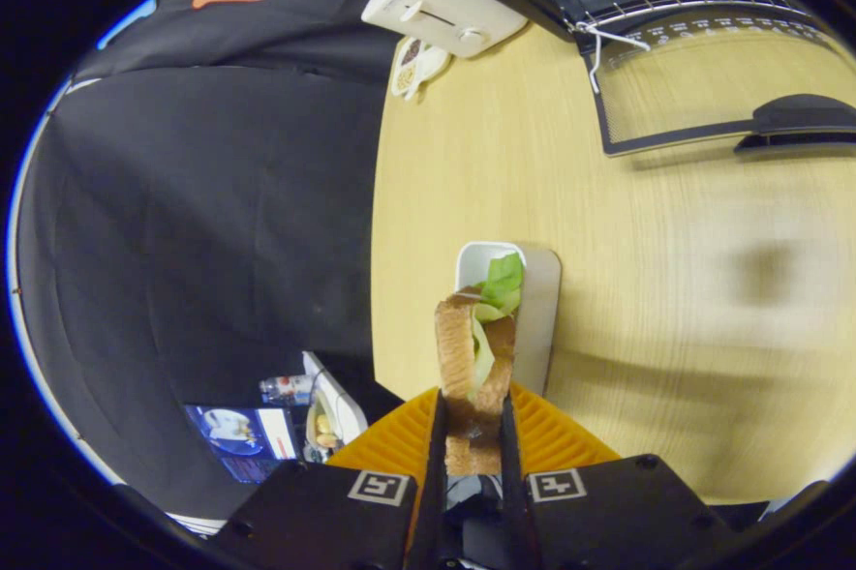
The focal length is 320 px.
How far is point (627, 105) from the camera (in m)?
0.181
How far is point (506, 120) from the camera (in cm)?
27.1
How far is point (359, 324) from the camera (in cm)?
84.0
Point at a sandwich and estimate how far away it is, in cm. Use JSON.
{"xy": [471, 359], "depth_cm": 12.7}
